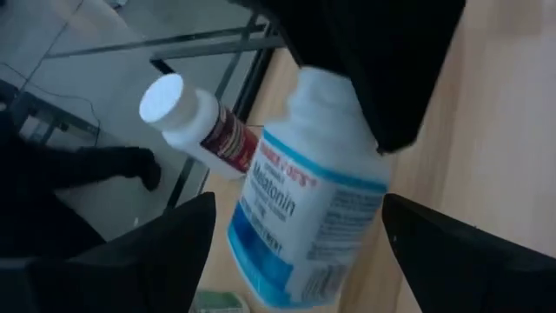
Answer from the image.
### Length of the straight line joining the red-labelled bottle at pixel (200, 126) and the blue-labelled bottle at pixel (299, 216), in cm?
~19.2 centimetres.

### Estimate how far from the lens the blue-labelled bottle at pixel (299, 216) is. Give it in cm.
~8.7 centimetres.

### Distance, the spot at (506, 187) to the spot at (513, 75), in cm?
~12.5 centimetres.

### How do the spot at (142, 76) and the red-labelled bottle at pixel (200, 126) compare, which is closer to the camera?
The red-labelled bottle at pixel (200, 126).

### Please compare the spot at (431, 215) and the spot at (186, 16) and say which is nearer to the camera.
The spot at (431, 215).

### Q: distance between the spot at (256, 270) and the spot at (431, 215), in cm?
~5.9 centimetres.

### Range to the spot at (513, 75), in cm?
~29.0 centimetres.

